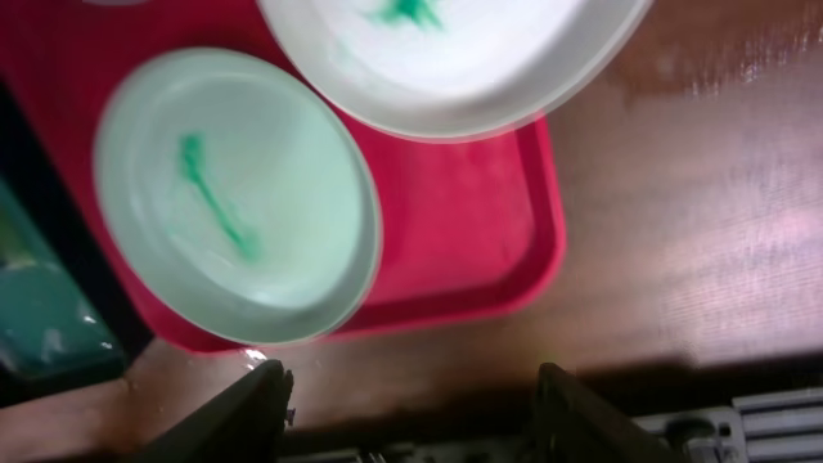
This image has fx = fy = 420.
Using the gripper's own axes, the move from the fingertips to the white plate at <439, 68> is 2cm right, 6cm up and 17cm forward.
